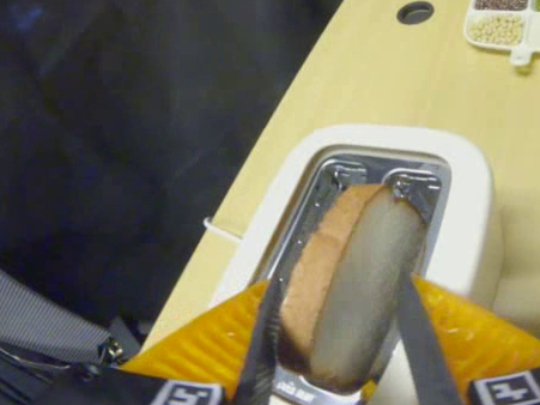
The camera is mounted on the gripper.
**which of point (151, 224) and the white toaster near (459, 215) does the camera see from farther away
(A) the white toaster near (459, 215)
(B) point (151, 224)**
(B)

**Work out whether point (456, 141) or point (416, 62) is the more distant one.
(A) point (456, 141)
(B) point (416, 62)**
(B)

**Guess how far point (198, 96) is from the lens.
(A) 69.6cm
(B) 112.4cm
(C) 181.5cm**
(A)

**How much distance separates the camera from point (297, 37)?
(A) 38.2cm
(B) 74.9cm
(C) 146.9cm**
(B)

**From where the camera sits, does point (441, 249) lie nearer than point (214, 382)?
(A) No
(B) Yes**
(A)

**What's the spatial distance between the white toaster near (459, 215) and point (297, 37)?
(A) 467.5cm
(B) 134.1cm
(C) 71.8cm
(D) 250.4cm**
(C)

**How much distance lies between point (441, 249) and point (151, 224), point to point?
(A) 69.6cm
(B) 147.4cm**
(A)

